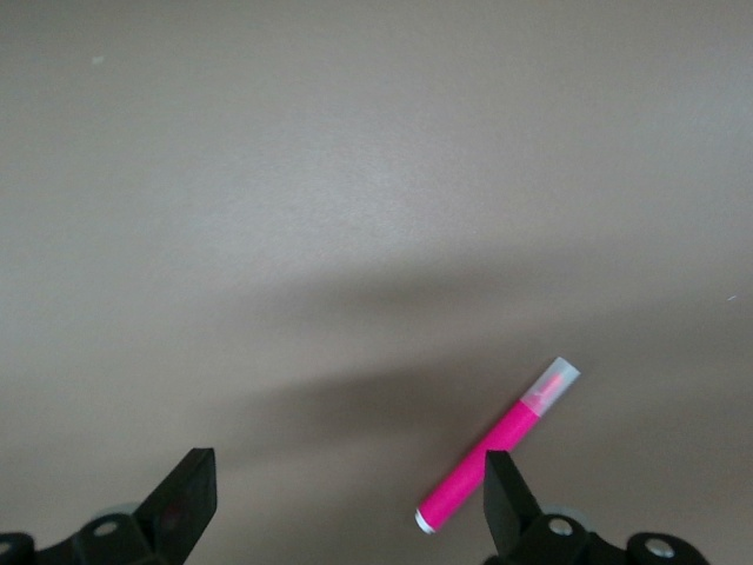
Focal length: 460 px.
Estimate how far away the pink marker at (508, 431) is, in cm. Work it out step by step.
Actual span ≈ 13.1 cm
Edges: (420, 526), (570, 365)
Span in pixels = √((570 − 420)² + (526 − 365)²) = 220 px
Distance = focal length × actual span / span in pixels = 460 × 13.1 / 220 = 27.4 cm
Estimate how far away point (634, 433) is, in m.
0.27
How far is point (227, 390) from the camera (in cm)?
26.7
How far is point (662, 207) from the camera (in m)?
0.26
